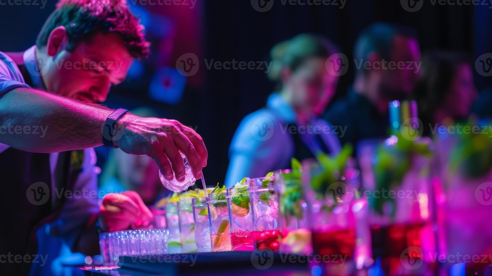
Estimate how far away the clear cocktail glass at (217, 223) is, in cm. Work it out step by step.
Opposite edges: (215, 187), (222, 251)
Physical size: about 11.1 cm
Size in pixels = sqrt((222 - 215)^2 + (251 - 187)^2) = 64 px
Focal length: about 1260 px
Depth = focal length * physical size / size in pixels = 1260 * 11.1 / 64 = 218.5 cm
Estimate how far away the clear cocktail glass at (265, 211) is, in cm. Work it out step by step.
Opposite edges: (268, 172), (274, 251)
Physical size: about 13.4 cm
Size in pixels = sqrt((274 - 268)^2 + (251 - 172)^2) = 79 px
Depth = focal length * physical size / size in pixels = 1260 * 13.4 / 79 = 213.7 cm
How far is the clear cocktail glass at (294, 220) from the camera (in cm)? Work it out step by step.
Opposite edges: (291, 170), (295, 254)
Physical size: about 13.4 cm
Size in pixels = sqrt((295 - 291)^2 + (254 - 170)^2) = 84 px
Depth = focal length * physical size / size in pixels = 1260 * 13.4 / 84 = 201.0 cm
